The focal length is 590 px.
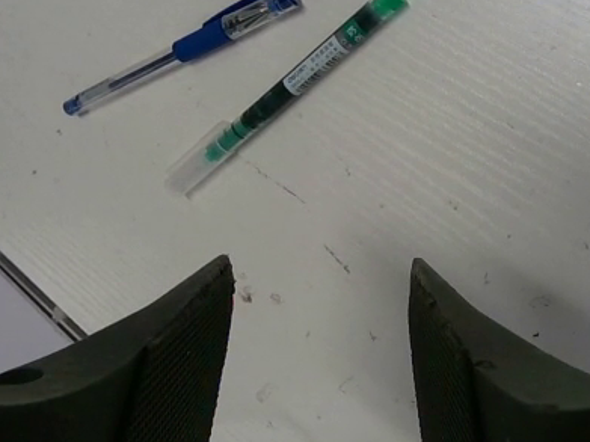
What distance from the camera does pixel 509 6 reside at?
0.650 feet

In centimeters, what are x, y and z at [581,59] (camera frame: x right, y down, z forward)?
(9.6, -5.4, 18.9)

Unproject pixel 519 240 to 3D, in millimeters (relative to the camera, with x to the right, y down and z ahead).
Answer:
(84, 7, 214)

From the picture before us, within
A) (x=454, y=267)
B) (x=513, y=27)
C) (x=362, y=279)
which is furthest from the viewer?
(x=362, y=279)

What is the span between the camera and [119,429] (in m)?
0.08

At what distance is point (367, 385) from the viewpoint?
264 millimetres

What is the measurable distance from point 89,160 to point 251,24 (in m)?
0.13

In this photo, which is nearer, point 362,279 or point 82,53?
point 362,279

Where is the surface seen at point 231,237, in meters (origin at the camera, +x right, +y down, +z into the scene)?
(-0.030, 0.008, 0.286)

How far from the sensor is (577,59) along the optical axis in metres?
0.19

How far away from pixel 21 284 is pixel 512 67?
12.61 inches

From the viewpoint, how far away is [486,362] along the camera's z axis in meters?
0.08

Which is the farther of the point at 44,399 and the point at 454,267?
the point at 454,267

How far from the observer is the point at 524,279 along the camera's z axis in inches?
8.50

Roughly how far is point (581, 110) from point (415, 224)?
7.5 cm

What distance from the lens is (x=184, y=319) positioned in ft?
0.35

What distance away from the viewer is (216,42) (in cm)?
25.9

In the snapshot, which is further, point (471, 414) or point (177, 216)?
point (177, 216)

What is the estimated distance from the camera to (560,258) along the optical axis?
207 millimetres

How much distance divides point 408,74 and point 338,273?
9.0 centimetres

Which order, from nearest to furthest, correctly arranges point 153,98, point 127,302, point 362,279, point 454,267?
point 454,267 → point 362,279 → point 153,98 → point 127,302

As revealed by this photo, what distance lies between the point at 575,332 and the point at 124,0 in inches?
9.81

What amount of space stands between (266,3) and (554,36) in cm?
11.3
